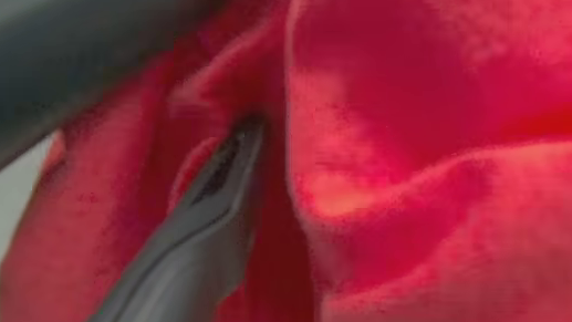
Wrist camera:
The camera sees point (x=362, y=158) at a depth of 6.8 centimeters.
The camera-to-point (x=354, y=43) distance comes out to 6.8 centimeters.
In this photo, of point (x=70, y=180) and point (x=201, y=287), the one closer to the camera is point (x=201, y=287).
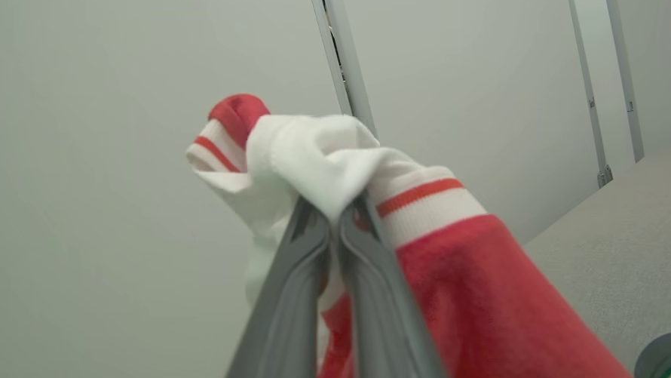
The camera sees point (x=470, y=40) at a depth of 98.0 centimeters.
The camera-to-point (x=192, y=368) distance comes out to 64.6 centimeters.
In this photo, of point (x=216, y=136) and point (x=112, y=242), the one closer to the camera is point (x=216, y=136).
